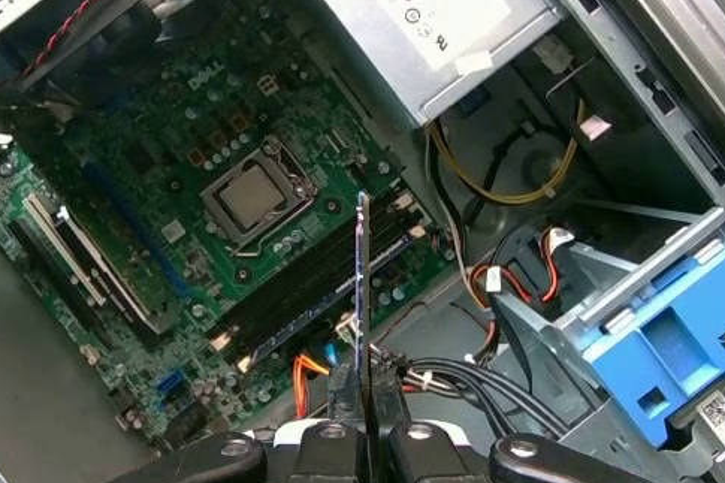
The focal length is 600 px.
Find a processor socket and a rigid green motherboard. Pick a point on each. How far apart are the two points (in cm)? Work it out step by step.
Processor socket: pixel (266, 189), depth ≈ 39.2 cm
Rigid green motherboard: pixel (174, 219), depth ≈ 39.7 cm
Offset in the image plane ≈ 6.6 cm
Depth offset = 39.7 - 39.2 = 0.5 cm
Straight-line distance = √(offset in the image plane² + depth offset²) = √(6.6² + 0.5²) = 6.6 cm
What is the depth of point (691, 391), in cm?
24.2
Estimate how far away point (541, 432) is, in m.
0.31
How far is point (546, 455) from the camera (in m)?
0.09
